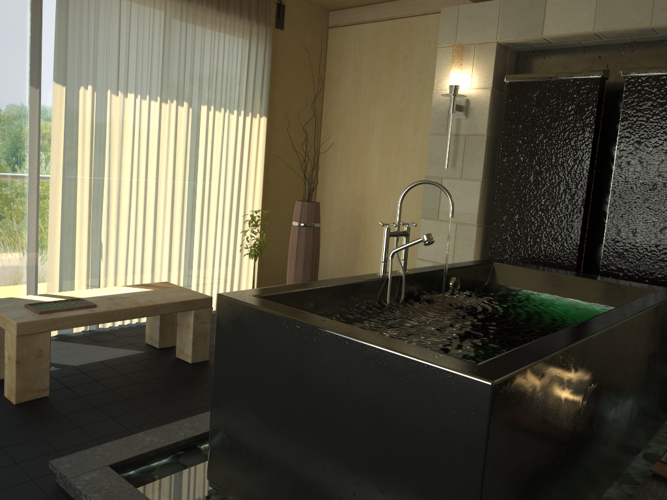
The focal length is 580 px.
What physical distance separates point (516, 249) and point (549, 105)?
3.09ft

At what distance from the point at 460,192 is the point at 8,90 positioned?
2.99 m

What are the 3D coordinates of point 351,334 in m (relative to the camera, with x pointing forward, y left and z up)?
(1.67, -0.05, -0.27)

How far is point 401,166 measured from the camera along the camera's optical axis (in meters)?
4.79

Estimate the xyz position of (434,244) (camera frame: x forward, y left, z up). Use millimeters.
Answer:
(4224, -741, -24)

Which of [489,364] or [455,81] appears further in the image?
[455,81]

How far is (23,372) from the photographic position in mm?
2745

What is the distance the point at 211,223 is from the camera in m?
4.53

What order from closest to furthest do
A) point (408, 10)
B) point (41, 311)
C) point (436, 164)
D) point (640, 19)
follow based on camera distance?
point (41, 311)
point (640, 19)
point (436, 164)
point (408, 10)

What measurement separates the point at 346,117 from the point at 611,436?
3603 mm

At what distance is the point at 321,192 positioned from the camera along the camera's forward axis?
5402 mm

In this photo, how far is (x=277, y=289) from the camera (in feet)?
7.24

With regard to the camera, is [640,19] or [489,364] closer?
[489,364]

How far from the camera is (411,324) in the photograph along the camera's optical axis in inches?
90.4

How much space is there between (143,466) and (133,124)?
8.12 ft

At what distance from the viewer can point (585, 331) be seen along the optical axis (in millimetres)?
1930

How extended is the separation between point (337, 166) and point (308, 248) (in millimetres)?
1206

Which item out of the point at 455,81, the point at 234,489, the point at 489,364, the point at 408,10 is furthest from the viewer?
the point at 408,10

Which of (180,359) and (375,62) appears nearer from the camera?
(180,359)

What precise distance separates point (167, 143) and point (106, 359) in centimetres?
159

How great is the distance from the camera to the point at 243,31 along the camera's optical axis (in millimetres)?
4519

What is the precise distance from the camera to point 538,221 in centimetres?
372

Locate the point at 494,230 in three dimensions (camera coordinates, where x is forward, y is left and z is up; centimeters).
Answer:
(392, -110, 7)
